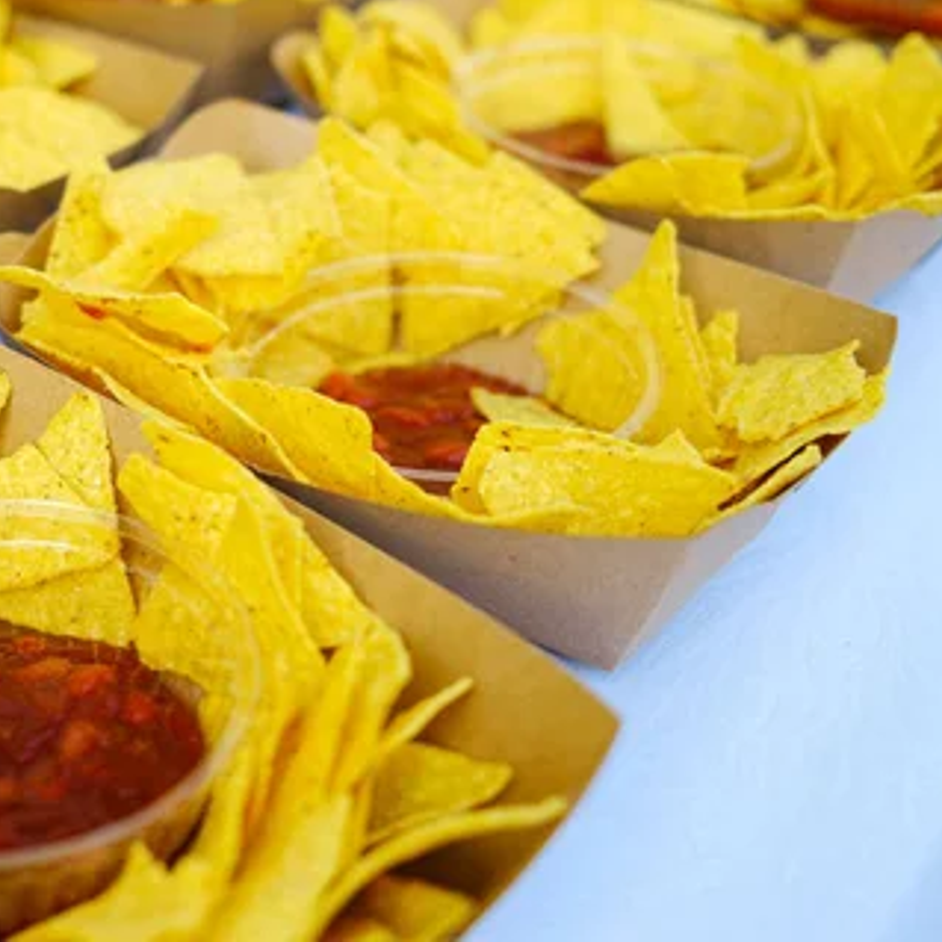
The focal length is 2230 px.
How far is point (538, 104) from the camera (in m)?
0.518
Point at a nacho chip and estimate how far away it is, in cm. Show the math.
Position in the image: (592, 482)
Edges: (462, 468), (727, 494)
Apparent size = √((727 - 462)² + (494 - 468)²) = 266 px
Actual size ≈ 4.2 cm
Distance = focal length × actual size / apparent size = 2230 × 4.2 / 266 = 35.2 cm
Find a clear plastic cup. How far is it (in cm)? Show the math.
Position in the image: (435, 335)
Edges: (234, 341), (654, 352)
Apparent size = √((654 - 234)² + (352 - 341)²) = 420 px
Actual size ≈ 8.2 cm
Distance = focal length × actual size / apparent size = 2230 × 8.2 / 420 = 43.5 cm
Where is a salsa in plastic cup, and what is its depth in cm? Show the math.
Position in the image: (39, 710)
Edges: (28, 922), (51, 503)
Apparent size = √((51 - 28)² + (922 - 503)²) = 420 px
Actual size ≈ 6.0 cm
Distance = focal length × actual size / apparent size = 2230 × 6.0 / 420 = 31.9 cm
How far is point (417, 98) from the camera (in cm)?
48.8
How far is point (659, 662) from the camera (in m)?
0.364
